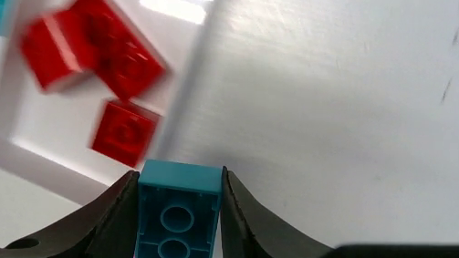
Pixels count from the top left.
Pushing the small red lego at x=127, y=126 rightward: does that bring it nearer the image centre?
yes
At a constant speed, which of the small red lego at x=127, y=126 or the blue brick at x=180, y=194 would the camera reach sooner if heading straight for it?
the blue brick
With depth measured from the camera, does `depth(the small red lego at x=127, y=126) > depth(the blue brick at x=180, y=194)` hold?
yes
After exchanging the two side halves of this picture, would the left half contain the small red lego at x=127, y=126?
no
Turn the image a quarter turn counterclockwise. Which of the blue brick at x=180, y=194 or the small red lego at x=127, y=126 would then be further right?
the blue brick
